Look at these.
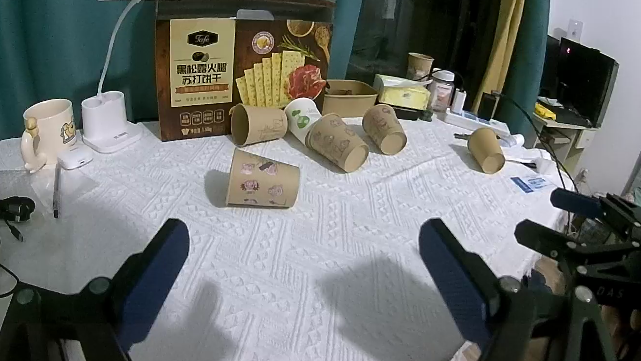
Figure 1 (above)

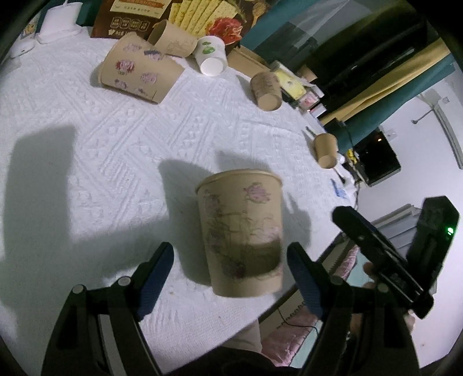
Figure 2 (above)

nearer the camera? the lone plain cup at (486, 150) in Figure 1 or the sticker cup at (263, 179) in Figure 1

The sticker cup, it seems.

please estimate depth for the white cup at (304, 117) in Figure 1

It's 53.0 cm away.

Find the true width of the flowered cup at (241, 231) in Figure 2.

I'd estimate 5.7 cm.

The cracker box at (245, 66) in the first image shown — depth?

It's about 50.9 cm away.

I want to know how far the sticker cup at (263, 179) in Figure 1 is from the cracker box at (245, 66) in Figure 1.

Around 24.3 cm.

